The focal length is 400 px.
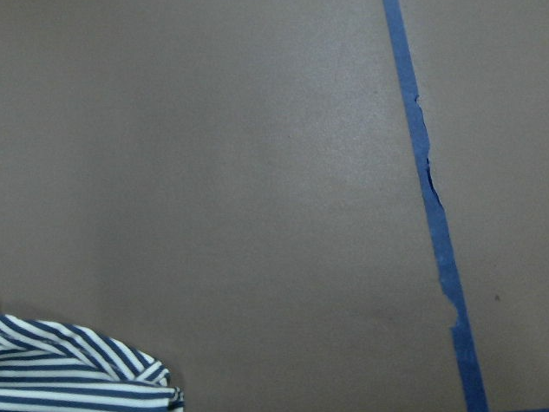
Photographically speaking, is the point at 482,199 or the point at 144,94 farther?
the point at 144,94

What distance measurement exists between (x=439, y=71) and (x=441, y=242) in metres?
0.107

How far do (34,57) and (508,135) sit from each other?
1.024 feet

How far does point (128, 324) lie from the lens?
22.2cm

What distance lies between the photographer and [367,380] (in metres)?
0.202

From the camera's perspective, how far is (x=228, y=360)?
21.1 centimetres

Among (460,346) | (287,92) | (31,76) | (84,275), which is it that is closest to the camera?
(460,346)

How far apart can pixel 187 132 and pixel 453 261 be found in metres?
0.172

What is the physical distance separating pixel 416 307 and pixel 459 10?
0.627 feet

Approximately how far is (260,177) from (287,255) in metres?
0.049

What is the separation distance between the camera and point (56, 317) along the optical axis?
0.226 m

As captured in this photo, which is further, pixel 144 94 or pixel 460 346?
pixel 144 94

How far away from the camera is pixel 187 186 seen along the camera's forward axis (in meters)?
0.241

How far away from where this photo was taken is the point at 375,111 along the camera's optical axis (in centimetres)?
24.3

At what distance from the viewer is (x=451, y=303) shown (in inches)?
8.20

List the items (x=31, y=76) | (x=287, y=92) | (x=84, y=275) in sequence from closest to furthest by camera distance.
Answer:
1. (x=84, y=275)
2. (x=287, y=92)
3. (x=31, y=76)

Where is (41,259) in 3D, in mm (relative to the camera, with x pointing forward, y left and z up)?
(237, 137, -32)

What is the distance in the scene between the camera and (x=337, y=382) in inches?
8.00

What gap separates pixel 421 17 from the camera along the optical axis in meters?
0.259

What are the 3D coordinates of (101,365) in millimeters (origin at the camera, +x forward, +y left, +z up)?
(213, 91, -84)

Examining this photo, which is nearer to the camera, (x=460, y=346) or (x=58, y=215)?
(x=460, y=346)

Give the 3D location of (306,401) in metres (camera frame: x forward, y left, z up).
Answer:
(0.202, -0.016, -0.098)

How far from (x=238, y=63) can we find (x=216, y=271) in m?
0.135
